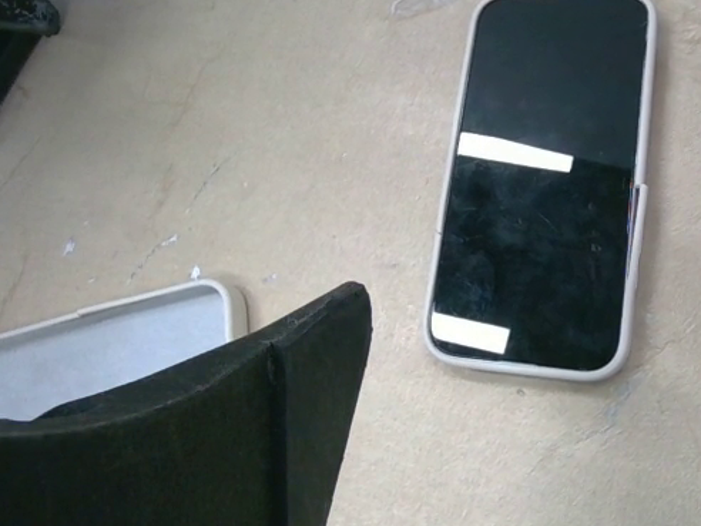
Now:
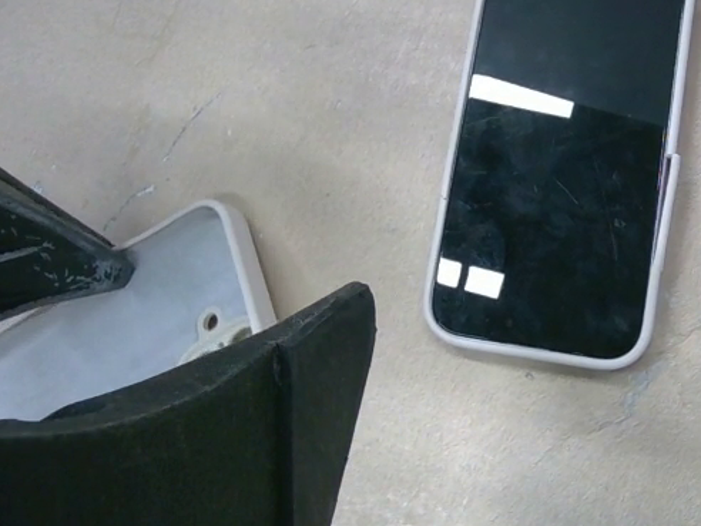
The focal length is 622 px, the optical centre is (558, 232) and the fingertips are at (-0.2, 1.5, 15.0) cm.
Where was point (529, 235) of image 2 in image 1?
[515, 263]
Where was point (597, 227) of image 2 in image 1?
[576, 252]
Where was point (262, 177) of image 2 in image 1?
[275, 223]
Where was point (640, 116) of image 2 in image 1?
[611, 152]
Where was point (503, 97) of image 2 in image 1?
[490, 143]
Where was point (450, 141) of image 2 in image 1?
[444, 182]
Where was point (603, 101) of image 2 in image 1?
[578, 142]
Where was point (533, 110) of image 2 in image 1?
[516, 153]
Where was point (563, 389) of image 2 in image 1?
[552, 403]
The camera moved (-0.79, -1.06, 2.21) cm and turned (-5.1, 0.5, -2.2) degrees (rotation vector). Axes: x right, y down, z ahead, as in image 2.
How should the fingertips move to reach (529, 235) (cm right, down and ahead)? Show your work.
In image 1: (515, 263)
Lens distortion: small
With the camera's turn undone = (515, 263) rotated by (5.1, -0.5, 2.2) degrees = (509, 206)
Disparity in y = 206 - 235 = -29 px
Pixels from centre = 206 - 232 = -26 px
Depth = (focal length * move down - pixels from centre * move ahead) / disparity = (622 * (-1.06) - (-26) * 2.21) / (-29) = (-659.32 - (-57.46)) / (-29) = -601.86 / (-29) = 20.8 cm
Right of the camera = (x - centre x) * depth / focal length = (529 - 558) * 20.8 / 622 = -1.0 cm
Down from the camera = (y - centre y) * depth / focal length = (235 - 232) * 20.8 / 622 = 0.1 cm
Offset = (right, down, depth) - fingertips = (-1.0, 0.1, 20.8) - (-0.2, 1.5, 15.0) = (-0.8, -1.4, 5.8) cm
Between the fingers? no
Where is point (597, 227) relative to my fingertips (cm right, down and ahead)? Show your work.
In image 1: (576, 252)
Lens distortion: small
With the camera's turn undone = (576, 252) rotated by (5.1, -0.5, 2.2) degrees = (571, 197)
Disparity in y = 197 - 227 = -30 px
Pixels from centre = 197 - 232 = -35 px
Depth = (focal length * move down - pixels from centre * move ahead) / disparity = (622 * (-1.06) - (-35) * 2.21) / (-30) = (-659.32 - (-77.35)) / (-30) = -581.97 / (-30) = 19.4 cm
Right of the camera = (x - centre x) * depth / focal length = (597 - 558) * 19.4 / 622 = 1.2 cm
Down from the camera = (y - centre y) * depth / focal length = (227 - 232) * 19.4 / 622 = -0.2 cm
Offset = (right, down, depth) - fingertips = (1.2, -0.2, 19.4) - (-0.2, 1.5, 15.0) = (1.4, -1.7, 4.4) cm
Between the fingers? no
